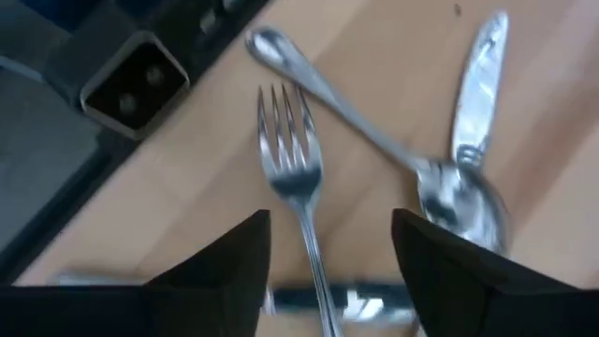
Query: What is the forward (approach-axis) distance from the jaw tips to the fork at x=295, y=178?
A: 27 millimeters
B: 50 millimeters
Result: B
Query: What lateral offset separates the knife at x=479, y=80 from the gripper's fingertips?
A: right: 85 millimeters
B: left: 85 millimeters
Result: A
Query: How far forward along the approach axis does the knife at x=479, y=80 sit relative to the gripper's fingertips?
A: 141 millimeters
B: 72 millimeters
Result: B
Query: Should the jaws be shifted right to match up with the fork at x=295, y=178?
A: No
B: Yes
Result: A
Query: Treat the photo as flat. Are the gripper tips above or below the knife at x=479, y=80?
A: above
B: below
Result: B
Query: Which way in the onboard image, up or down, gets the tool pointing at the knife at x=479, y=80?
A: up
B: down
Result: A
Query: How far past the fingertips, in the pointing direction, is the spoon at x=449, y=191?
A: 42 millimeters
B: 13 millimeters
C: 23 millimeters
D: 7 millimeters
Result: A
